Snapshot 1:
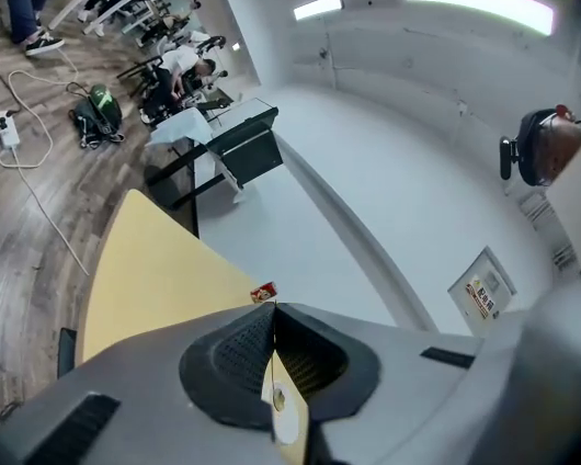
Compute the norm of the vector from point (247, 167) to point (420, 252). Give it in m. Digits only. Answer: 1.49
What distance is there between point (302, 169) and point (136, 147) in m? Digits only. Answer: 1.82
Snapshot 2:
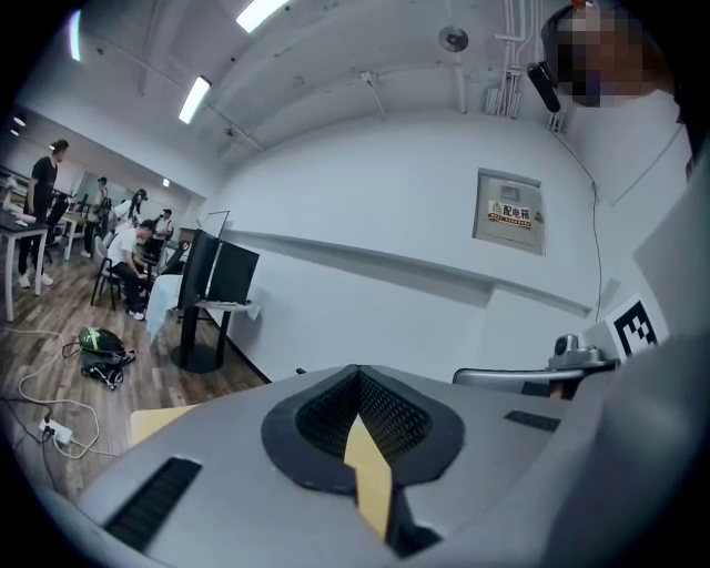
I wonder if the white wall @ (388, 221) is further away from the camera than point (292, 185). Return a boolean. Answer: false
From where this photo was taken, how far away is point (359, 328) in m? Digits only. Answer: 1.17
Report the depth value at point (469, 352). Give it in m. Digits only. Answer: 0.84
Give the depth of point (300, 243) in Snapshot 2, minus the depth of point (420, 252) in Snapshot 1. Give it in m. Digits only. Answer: 0.60
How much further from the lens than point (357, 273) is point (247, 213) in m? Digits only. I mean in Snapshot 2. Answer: 0.71
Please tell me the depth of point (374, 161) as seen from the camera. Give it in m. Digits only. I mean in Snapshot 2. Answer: 1.26
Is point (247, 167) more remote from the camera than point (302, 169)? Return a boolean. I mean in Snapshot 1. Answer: false
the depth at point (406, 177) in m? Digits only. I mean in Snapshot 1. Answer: 1.30
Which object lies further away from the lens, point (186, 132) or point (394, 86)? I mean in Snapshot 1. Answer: point (394, 86)
